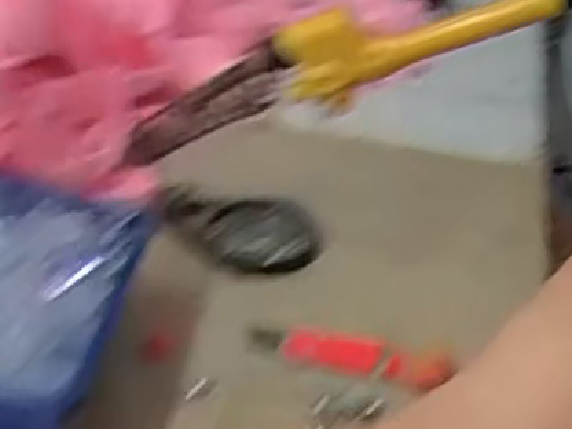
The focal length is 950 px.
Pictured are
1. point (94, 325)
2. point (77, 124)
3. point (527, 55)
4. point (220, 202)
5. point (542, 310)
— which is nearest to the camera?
point (542, 310)

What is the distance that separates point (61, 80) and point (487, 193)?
0.939 feet

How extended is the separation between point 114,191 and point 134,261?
12.6cm

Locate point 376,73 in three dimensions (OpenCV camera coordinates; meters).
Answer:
(0.047, -0.073, 0.492)

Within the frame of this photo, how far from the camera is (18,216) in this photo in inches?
18.49

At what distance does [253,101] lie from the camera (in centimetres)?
51.5

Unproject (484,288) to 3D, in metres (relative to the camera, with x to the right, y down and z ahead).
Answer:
(0.115, 0.043, 0.543)

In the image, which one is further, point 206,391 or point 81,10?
point 81,10

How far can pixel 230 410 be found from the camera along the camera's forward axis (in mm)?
457

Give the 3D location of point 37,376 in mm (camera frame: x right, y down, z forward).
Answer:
(-102, 67, 410)

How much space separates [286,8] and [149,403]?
410mm

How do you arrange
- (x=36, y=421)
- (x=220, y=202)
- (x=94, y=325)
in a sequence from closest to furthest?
(x=36, y=421), (x=94, y=325), (x=220, y=202)

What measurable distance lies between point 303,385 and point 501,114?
1.173ft

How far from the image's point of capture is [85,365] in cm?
42.1

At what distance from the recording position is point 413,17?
84.7 centimetres

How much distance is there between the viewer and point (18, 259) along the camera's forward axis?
17.94 inches

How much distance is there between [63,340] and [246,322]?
111 millimetres

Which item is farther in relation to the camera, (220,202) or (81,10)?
(81,10)

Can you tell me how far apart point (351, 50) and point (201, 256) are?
14.3 centimetres

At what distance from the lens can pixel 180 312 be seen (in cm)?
50.5

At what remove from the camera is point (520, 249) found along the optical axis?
1.829 feet

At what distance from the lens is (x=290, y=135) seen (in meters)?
0.662

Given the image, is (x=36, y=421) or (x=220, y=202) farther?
(x=220, y=202)
